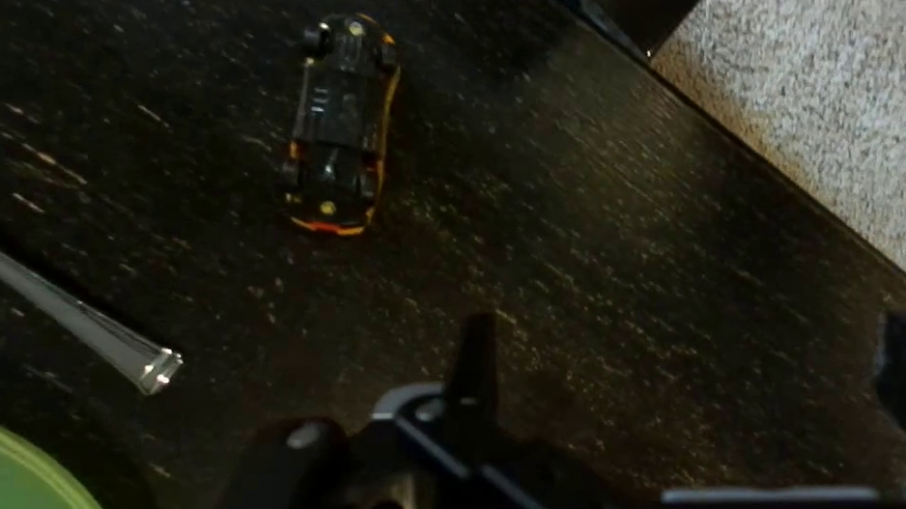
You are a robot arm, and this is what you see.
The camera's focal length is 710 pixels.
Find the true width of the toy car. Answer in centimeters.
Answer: 3.0 centimeters
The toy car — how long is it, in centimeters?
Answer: 7.5 centimeters
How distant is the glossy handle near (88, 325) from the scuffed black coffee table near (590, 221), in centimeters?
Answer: 17.9 centimeters
